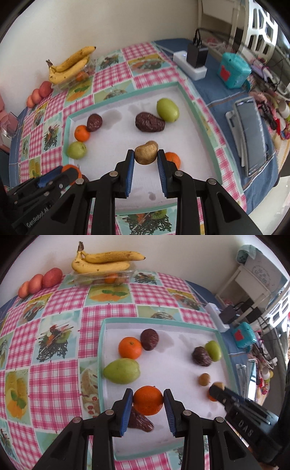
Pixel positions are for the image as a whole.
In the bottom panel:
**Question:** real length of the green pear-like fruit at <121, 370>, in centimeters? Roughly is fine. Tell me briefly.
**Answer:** around 5 centimetres

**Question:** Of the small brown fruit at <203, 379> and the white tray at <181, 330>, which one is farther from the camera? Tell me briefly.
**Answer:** My answer is the white tray.

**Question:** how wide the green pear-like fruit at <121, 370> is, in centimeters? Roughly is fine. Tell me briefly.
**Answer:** Close to 4 centimetres.

